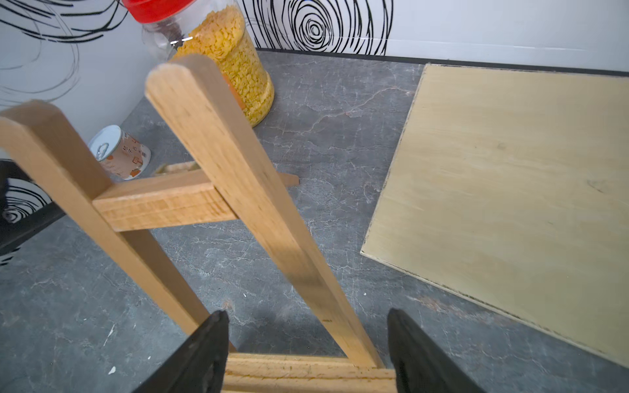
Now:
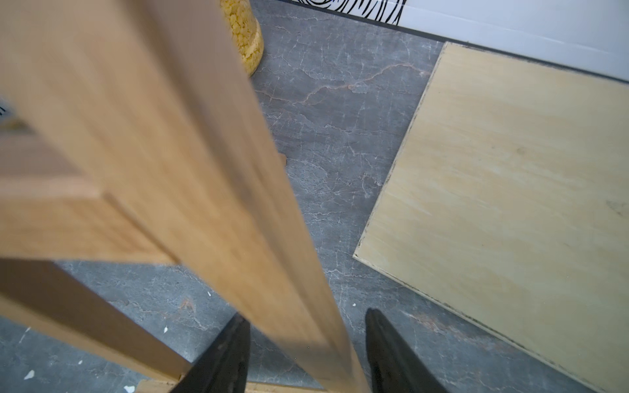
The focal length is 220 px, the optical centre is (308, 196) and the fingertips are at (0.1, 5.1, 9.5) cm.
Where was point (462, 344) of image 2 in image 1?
[463, 320]
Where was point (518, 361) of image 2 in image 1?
[517, 332]
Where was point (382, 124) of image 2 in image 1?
[377, 140]
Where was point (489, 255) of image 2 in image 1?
[480, 240]
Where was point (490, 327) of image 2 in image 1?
[486, 303]
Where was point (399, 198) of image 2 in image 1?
[395, 200]
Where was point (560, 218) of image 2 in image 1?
[542, 201]
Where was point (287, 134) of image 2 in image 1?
[298, 158]
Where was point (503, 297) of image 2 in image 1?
[496, 275]
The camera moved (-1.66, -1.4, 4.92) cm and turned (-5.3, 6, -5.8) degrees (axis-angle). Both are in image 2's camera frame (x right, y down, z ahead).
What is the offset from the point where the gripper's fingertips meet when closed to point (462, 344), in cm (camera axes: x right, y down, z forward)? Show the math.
Same point in image 1: (463, 320)
Lens distortion: small
With the camera's turn undone = (463, 320) rotated by (5.3, -6, 5.8) degrees = (414, 300)
Parallax in x = 414 - 462 = -48 px
Pixels from centre = 414 - 308 = 106 px
Depth = (focal length × move right - pixels from centre × move ahead) / parallax = (220 × (-1.66) - 106 × 4.92) / (-48) = (-365.2 - 521.52) / (-48) = -886.72 / (-48) = 18.5 cm
Right of the camera ≈ 13.0 cm
Down from the camera ≈ 11.7 cm
From the fingertips = (right, down, depth) - fingertips = (13.0, 11.7, 18.5) - (0.1, 5.1, 9.5) = (12.9, 6.6, 9.0) cm
Would the fingertips close on that exact spot? no
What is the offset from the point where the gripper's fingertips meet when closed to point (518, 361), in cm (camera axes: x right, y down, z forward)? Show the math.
Same point in image 1: (517, 332)
Lens distortion: small
With the camera's turn undone = (517, 332) rotated by (5.3, -6, 5.8) degrees = (457, 312)
Parallax in x = 457 - 518 = -61 px
Pixels from centre = 457 - 308 = 149 px
Depth = (focal length × move right - pixels from centre × move ahead) / parallax = (220 × (-1.66) - 149 × 4.92) / (-61) = (-365.2 - 733.08) / (-61) = -1098.28 / (-61) = 18.0 cm
Right of the camera ≈ 17.2 cm
Down from the camera ≈ 12.7 cm
From the fingertips = (right, down, depth) - fingertips = (17.2, 12.7, 18.0) - (0.1, 5.1, 9.5) = (17.1, 7.6, 8.5) cm
Would the fingertips close on that exact spot? no
